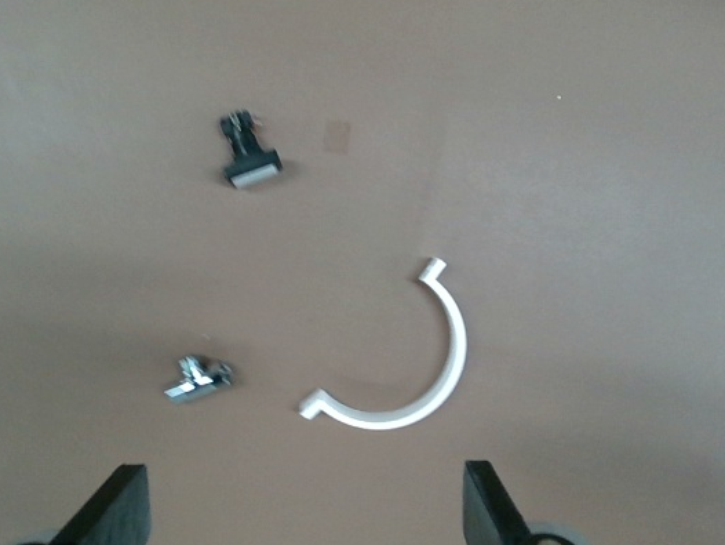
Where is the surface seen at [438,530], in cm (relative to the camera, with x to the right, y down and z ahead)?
(7.7, 26.0, 54.0)

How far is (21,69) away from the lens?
1.529 feet

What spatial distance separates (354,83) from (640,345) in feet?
1.25

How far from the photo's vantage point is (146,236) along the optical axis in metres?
0.49

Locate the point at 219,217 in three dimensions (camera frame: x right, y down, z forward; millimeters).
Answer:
(-133, -51, 494)

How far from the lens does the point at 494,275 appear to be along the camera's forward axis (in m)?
0.52

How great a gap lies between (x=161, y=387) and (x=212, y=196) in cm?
18.8

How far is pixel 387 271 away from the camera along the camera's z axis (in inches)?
20.16

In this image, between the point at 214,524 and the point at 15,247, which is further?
the point at 214,524

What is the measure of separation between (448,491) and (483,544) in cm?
43.9

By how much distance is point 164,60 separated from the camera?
47.6 centimetres

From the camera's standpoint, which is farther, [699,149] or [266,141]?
[699,149]

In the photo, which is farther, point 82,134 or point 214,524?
point 214,524

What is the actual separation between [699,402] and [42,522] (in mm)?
666

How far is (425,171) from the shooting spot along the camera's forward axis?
1.663ft

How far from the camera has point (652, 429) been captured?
55.0 cm

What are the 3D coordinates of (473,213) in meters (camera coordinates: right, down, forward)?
(0.105, -0.057, 0.515)

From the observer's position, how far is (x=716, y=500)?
0.56 meters

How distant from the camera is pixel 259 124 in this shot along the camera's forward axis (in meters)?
0.49

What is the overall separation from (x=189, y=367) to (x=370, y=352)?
171 millimetres

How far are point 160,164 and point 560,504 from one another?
0.52 metres
